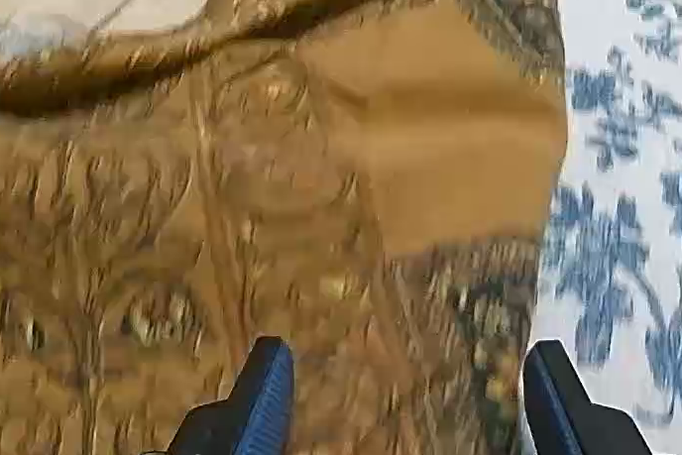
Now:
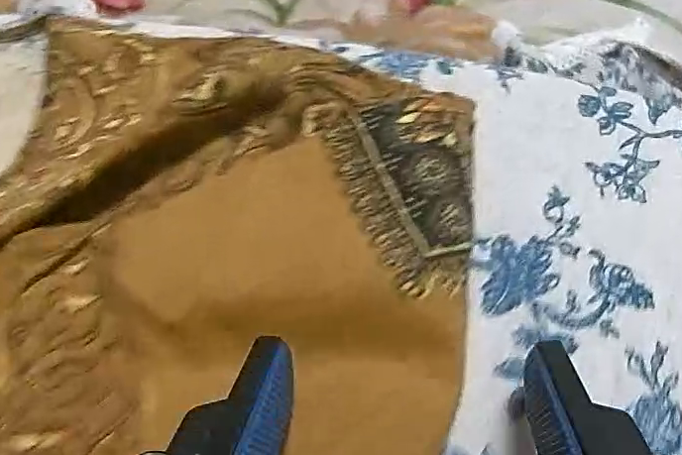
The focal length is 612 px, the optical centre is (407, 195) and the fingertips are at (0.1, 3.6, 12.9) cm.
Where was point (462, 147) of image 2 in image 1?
[554, 8]
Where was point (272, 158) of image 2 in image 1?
[416, 11]
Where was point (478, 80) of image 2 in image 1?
out of view
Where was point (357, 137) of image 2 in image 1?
out of view
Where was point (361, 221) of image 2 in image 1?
[491, 42]
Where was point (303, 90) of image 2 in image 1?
out of view
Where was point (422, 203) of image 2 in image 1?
[531, 35]
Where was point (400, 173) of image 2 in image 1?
[514, 18]
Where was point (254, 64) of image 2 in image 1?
out of view
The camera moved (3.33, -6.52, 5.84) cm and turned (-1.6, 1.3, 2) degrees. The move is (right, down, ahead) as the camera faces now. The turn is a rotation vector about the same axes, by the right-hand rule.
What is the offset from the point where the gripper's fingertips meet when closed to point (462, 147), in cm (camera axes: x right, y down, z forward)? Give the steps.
In image 1: (554, 8)
Lens distortion: too large to triangulate
Depth ≈ 15.9 cm
Right of the camera = (x − centre x) × depth ÷ focal length = (462 − 407) × 15.9 ÷ 612 = 1.4 cm
Down from the camera = (y − centre y) × depth ÷ focal length = (147 − 195) × 15.9 ÷ 612 = -1.2 cm
From the fingertips = (right, down, depth) − fingertips = (1.4, -1.2, 15.9) − (0.1, 3.6, 12.9) = (1.3, -4.8, 3.0) cm
Would closing now pinch that exact spot? no
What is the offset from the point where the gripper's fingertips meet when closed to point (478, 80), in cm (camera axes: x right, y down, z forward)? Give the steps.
In image 1: out of view, so can't triangulate
Depth ≈ 19.0 cm
Right of the camera = (x − centre x) × depth ÷ focal length = (478 − 407) × 19.0 ÷ 612 = 2.2 cm
Down from the camera = (y − centre y) × depth ÷ focal length = (80 − 195) × 19.0 ÷ 612 = -3.6 cm
From the fingertips = (right, down, depth) − fingertips = (2.2, -3.6, 19.0) − (0.1, 3.6, 12.9) = (2.1, -7.2, 6.1) cm
Would closing now pinch that exact spot? no
